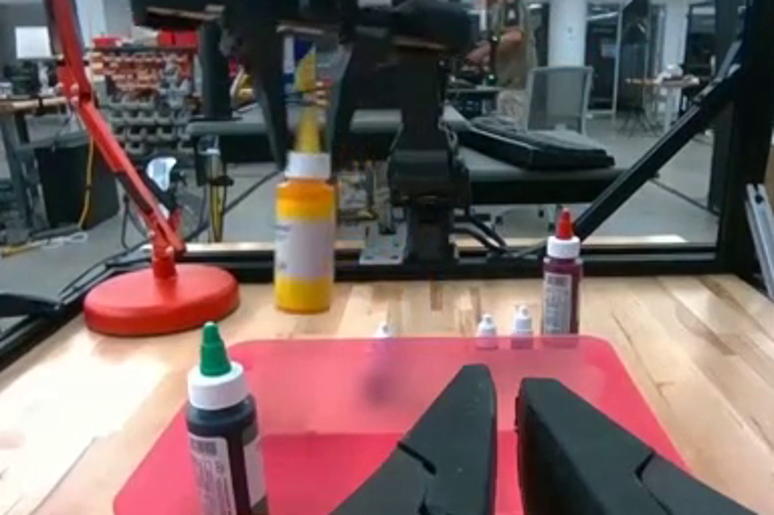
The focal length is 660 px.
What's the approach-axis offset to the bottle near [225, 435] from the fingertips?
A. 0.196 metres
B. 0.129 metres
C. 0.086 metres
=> A
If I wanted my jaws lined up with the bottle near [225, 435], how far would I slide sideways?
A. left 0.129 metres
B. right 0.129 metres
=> A
